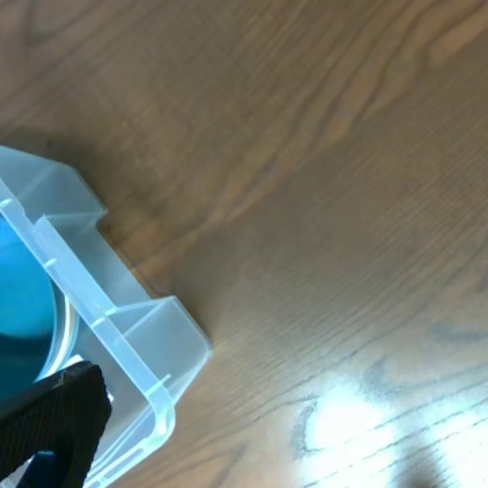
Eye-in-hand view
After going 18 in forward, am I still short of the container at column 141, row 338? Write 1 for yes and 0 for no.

0

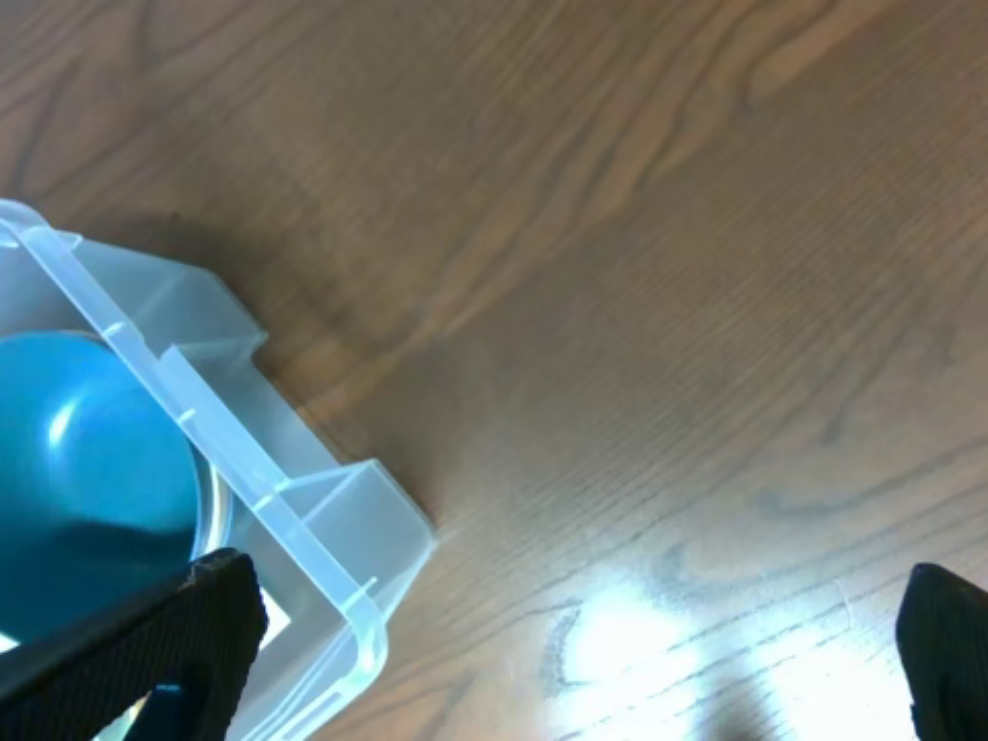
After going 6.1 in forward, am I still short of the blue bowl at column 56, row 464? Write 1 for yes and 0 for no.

1

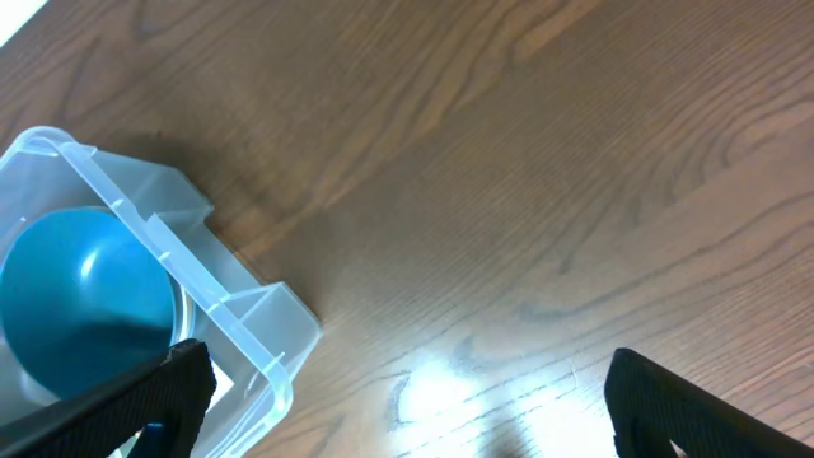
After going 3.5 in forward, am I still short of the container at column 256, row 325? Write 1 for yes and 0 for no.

1

